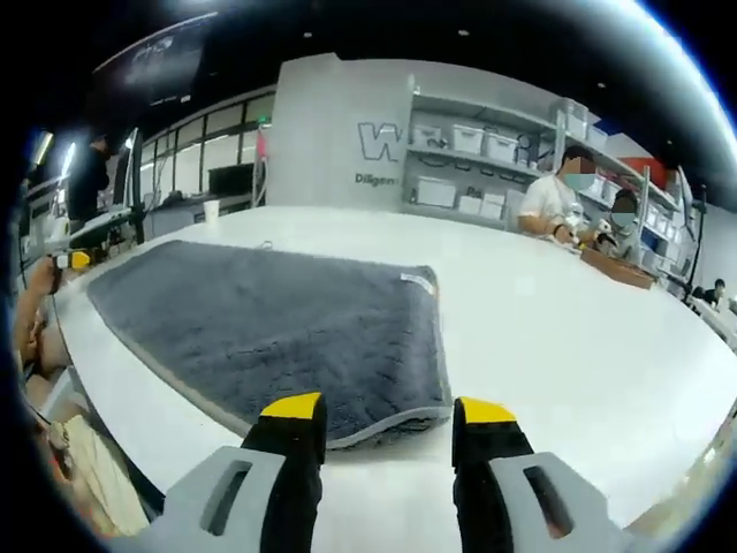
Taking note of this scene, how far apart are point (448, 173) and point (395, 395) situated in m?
2.770

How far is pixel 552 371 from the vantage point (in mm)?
188

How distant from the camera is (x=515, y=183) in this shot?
2.355m

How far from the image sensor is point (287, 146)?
239.6 centimetres

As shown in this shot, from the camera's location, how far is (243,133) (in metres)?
2.832

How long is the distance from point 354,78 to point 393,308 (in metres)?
3.098

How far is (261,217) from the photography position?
2.706 ft

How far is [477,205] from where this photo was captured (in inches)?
87.92

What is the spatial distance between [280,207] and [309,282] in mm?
975

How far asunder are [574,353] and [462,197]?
7.626ft

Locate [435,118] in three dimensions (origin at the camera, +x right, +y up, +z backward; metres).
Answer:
(0.604, 1.885, -2.178)

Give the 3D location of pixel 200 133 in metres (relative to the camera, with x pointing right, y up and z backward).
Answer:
(-3.293, 2.817, -2.810)

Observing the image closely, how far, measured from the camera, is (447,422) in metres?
0.142

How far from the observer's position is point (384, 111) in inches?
88.64

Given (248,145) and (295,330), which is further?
(248,145)

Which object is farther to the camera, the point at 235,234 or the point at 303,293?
the point at 235,234

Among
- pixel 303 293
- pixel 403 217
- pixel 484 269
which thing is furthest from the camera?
pixel 403 217
